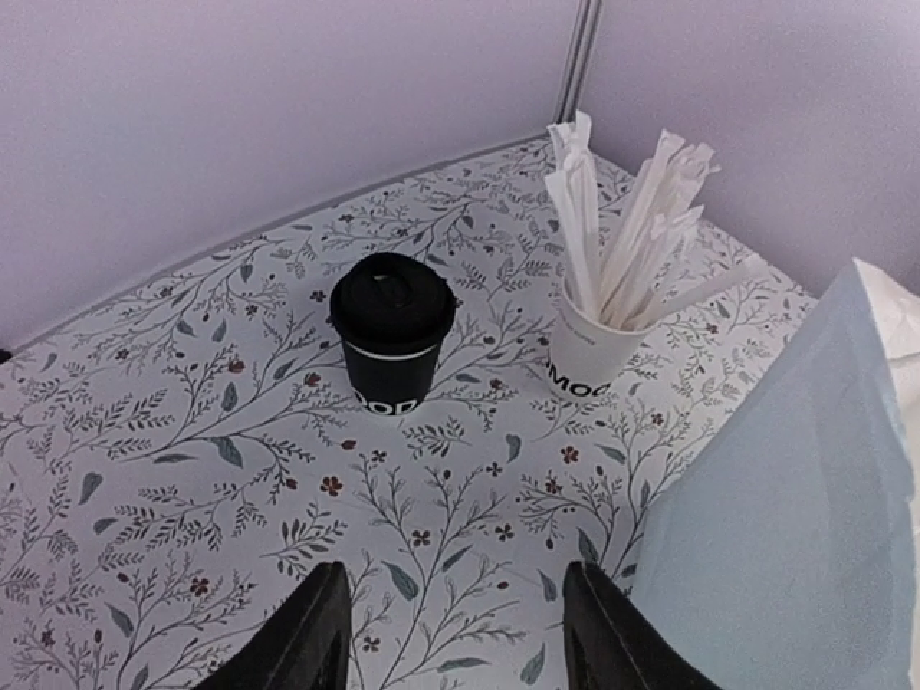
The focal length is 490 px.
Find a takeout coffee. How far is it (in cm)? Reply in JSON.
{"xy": [390, 345], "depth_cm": 31.7}
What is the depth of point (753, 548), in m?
0.181
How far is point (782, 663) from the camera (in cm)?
12.0
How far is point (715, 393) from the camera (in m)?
0.468
